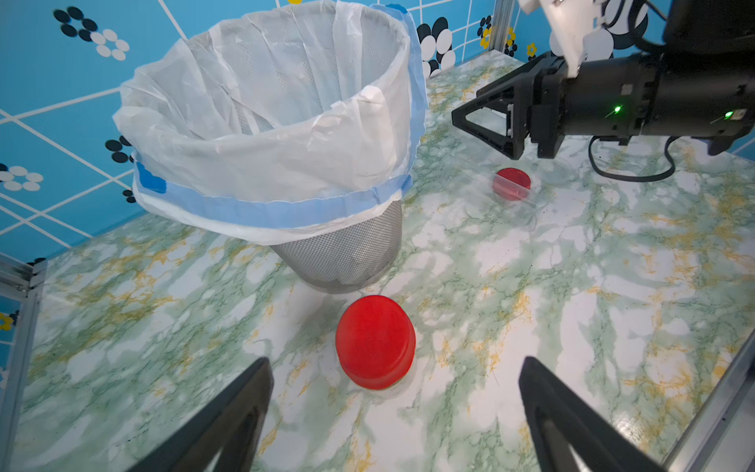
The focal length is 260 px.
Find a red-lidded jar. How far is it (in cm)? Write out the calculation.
Position in the image: (375, 340)
Edges: (340, 362), (411, 322)
Size in pixels = sqrt((411 - 340)^2 + (362 - 322)^2) = 81 px
Real size ≈ 6.8 cm
Depth = focal length * real size / size in pixels = 260 * 6.8 / 81 = 21.8 cm
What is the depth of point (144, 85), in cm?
21.7
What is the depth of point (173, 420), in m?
0.319
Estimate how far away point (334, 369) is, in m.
0.336
